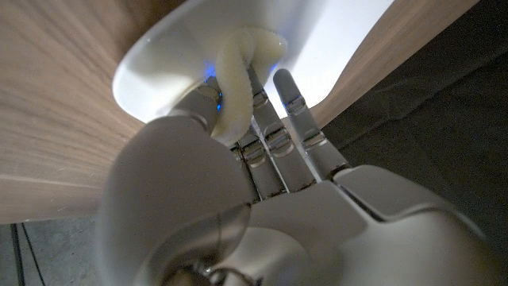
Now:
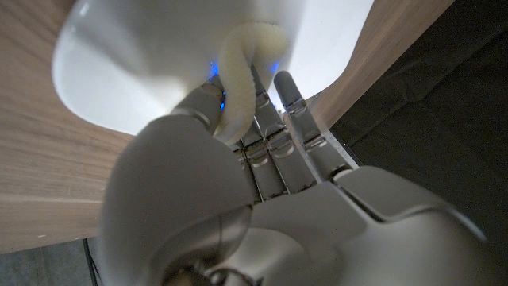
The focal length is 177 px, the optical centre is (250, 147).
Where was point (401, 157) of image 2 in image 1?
hidden
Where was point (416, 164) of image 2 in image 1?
hidden
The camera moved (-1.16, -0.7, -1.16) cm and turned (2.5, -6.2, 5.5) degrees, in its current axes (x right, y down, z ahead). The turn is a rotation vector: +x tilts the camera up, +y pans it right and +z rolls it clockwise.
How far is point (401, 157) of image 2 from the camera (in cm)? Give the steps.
Same point in image 1: hidden, so can't triangulate
Estimated depth: about 57.3 cm
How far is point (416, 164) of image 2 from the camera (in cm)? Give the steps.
Same point in image 1: hidden, so can't triangulate
Estimated depth: about 53.8 cm
